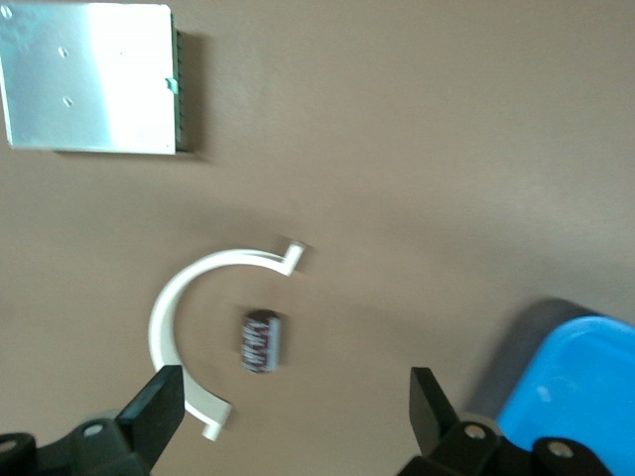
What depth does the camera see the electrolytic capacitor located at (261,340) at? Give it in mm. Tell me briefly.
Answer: The z-distance from the camera to the electrolytic capacitor located at (261,340) is 317 mm.
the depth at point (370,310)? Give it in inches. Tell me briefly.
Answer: From the viewpoint of this photo, point (370,310) is 13.2 in away.
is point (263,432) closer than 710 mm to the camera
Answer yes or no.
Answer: Yes.
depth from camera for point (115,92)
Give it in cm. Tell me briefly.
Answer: Measured from the camera, point (115,92) is 27.3 cm away.
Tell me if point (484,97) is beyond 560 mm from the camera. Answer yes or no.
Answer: No.
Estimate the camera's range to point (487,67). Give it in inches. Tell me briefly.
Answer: Measured from the camera, point (487,67) is 11.3 in away.
